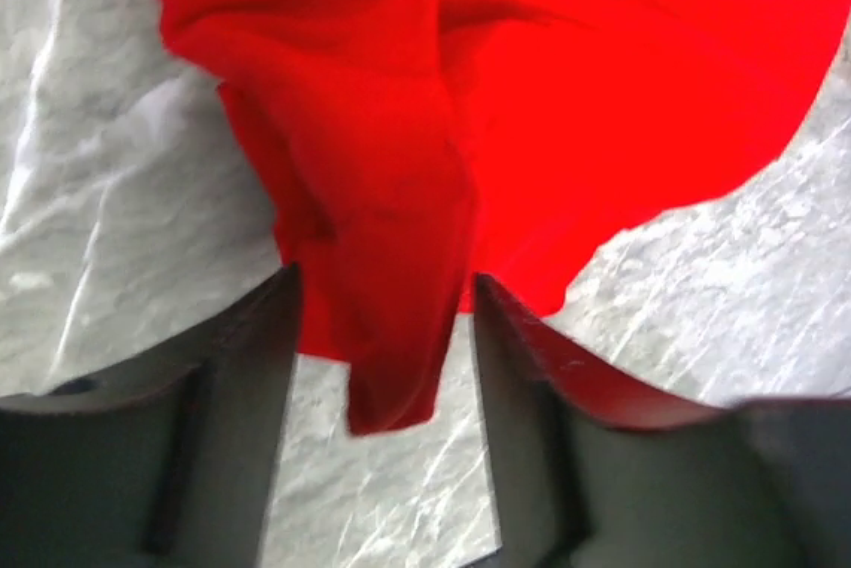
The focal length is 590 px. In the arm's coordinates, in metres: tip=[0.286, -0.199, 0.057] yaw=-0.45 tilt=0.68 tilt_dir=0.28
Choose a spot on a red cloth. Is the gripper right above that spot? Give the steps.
Red cloth: at (486, 60)
Where the gripper would land: (386, 283)
Gap right in the image ≈ 0.045 m
Gap up in the image ≈ 0.049 m
Image right, in the arm's axes = (cos(yaw), sin(yaw)) = (cos(-0.45), sin(-0.45)) = (0.900, -0.435)
Image up, in the arm's axes = (-sin(yaw), cos(yaw)) = (0.435, 0.900)
Move = gap right · image right + gap up · image up = 0.045 · (0.900, -0.435) + 0.049 · (0.435, 0.900) = (0.062, 0.025) m
Target = tip + move = (0.286, -0.199) + (0.062, 0.025) = (0.348, -0.174) m
Distance to move = √(0.062² + 0.025²) = 0.067 m
Lined up (within 0.02 m)? 0.067 ≥ 0.02, so no
